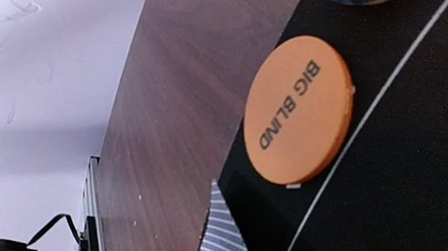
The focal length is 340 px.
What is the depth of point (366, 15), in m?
0.08
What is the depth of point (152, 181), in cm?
23.2
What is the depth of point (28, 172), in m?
0.50
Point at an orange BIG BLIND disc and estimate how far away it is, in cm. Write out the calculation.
Pixel: (299, 108)
Opposite edges: (274, 182), (322, 40)
Span in pixels = √((322 - 274)² + (182 - 40)²) = 150 px
True span ≈ 4.7 cm
Distance from the camera = focal length · true span / span in pixels = 340 · 4.7 / 150 = 10.7 cm
